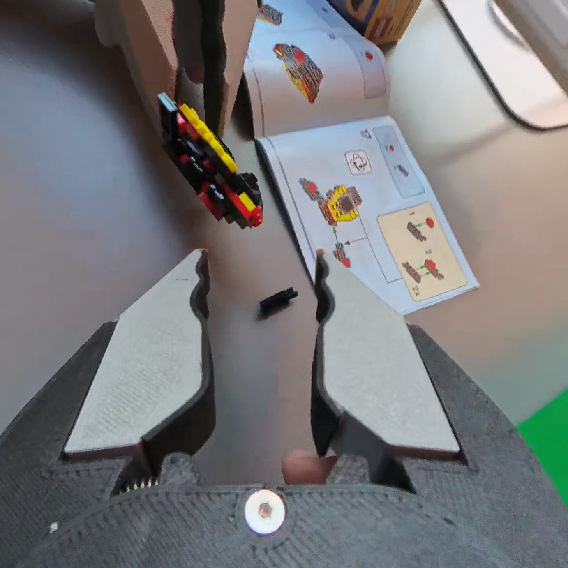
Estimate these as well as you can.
The estimated distance from the table located at x=40, y=231 to the model located at x=210, y=167 is 10 cm.
The estimated distance from point x=354, y=192 to point x=97, y=315 is 16 cm.
The estimated distance from point x=91, y=457 to point x=124, y=202 is 15 cm.
